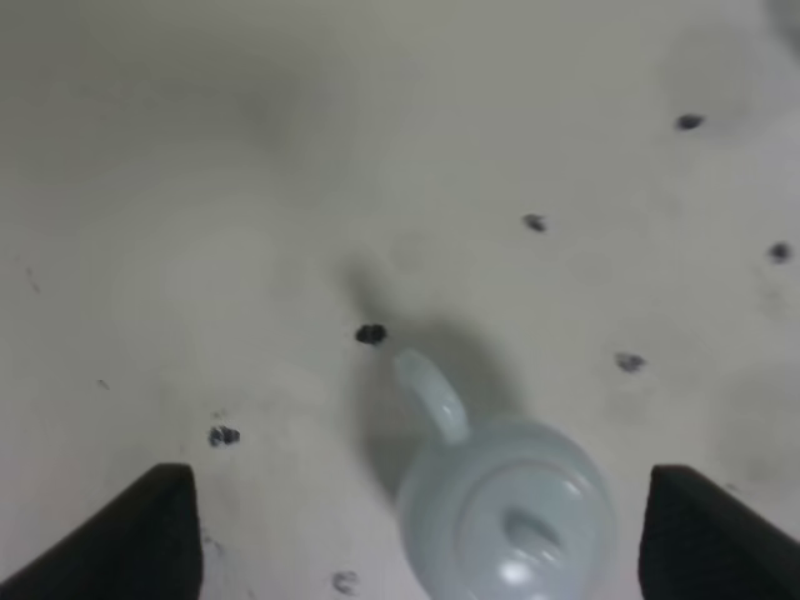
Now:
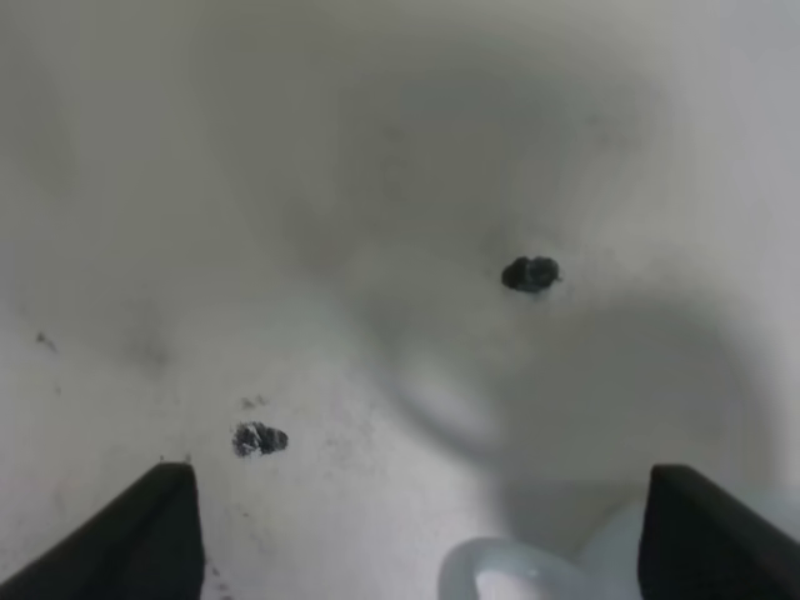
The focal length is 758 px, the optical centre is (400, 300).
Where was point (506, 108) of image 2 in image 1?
[338, 242]
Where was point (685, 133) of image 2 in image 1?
[434, 251]
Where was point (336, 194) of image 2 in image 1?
[249, 289]
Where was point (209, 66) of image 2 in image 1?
[180, 228]
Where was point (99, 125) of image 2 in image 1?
[122, 260]
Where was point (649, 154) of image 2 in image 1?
[416, 262]
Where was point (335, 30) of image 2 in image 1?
[245, 208]
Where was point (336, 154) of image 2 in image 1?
[248, 269]
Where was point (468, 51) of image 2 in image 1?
[315, 215]
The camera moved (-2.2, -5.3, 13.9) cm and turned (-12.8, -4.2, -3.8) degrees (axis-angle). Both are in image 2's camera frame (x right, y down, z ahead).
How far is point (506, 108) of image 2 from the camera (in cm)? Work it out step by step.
Match in image 1: (338, 242)
Lens distortion: small
Without the rotation = (338, 242) rotated by (12.8, 4.2, 3.8) degrees = (402, 64)
Disparity in x = 402 - 506 = -104 px
Pixels from centre = 402 - 400 = 2 px
Depth = (focal length · move right - pixels from centre · move ahead) / disparity = (758 · (-2.2) - 2 · 13.9) / (-104) = (-1667.6 - 27.8) / (-104) = -1695.4 / (-104) = 16.3 cm
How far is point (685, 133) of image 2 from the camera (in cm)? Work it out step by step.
Match in image 1: (434, 251)
Lens distortion: small
Without the rotation = (434, 251) rotated by (12.8, 4.2, 3.8) degrees = (502, 79)
Disparity in x = 502 - 685 = -183 px
Pixels from centre = 502 - 400 = 102 px
Depth = (focal length · move right - pixels from centre · move ahead) / disparity = (758 · (-2.2) - 102 · 13.9) / (-183) = (-1667.6 - 1417.8) / (-183) = -3085.4 / (-183) = 16.9 cm
